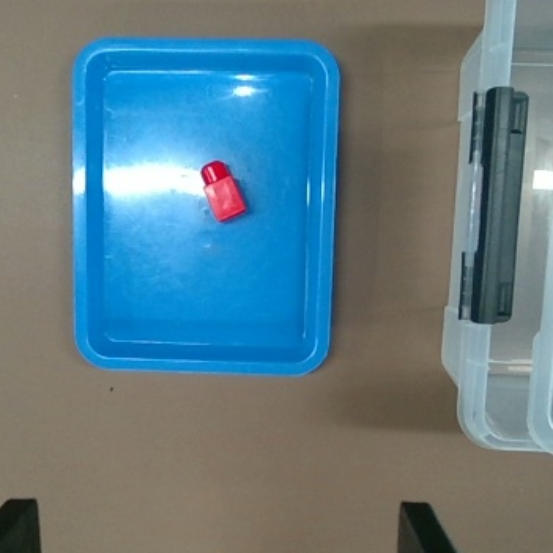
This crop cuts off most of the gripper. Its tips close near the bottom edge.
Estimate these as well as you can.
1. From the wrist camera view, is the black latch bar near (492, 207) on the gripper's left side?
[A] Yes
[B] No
[B] No
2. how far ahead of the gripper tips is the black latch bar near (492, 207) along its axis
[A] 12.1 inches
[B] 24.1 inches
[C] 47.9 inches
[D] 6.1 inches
[A] 12.1 inches
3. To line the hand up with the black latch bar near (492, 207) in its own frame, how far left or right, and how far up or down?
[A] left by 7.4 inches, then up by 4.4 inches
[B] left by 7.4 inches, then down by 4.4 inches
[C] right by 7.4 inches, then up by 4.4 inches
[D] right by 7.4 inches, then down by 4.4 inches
[C] right by 7.4 inches, then up by 4.4 inches
